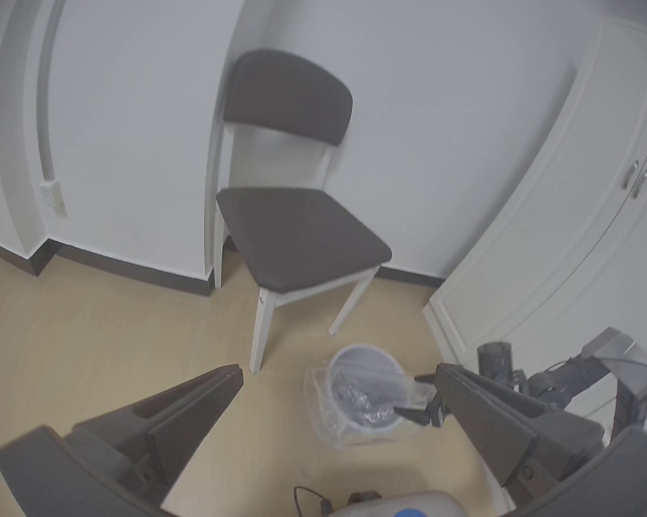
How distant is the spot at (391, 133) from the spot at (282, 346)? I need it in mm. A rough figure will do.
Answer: roughly 878 millimetres
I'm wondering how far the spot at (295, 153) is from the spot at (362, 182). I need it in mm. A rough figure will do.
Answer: roughly 288 millimetres
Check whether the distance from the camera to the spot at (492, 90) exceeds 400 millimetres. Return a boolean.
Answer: true
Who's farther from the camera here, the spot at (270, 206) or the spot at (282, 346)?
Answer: the spot at (282, 346)
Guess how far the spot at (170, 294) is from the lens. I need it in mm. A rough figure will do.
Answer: roughly 700 millimetres
